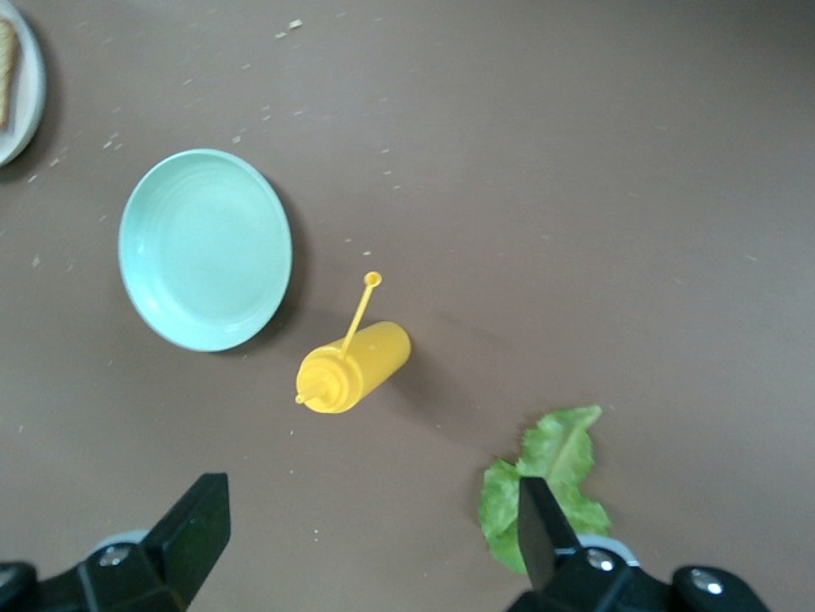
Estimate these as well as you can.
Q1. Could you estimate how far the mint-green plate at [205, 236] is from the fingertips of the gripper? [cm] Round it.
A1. 42 centimetres

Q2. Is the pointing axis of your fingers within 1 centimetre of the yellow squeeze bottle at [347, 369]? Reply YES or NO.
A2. NO

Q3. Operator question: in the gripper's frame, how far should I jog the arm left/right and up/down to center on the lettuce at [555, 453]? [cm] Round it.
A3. 14 centimetres to the right, 10 centimetres down

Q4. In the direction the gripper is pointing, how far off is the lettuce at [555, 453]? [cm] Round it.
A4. 26 centimetres

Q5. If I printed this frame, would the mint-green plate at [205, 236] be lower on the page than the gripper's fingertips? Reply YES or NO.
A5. NO

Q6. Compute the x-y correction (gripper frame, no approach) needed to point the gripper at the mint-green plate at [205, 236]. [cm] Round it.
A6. 20 centimetres to the left, 9 centimetres up

